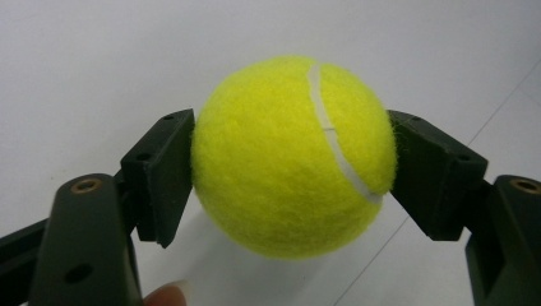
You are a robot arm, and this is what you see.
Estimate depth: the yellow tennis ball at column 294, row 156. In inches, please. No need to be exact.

2 in

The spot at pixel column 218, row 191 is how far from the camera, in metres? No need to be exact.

0.07 m

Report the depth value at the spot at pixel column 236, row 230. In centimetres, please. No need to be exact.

7 cm

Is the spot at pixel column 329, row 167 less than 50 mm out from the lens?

no

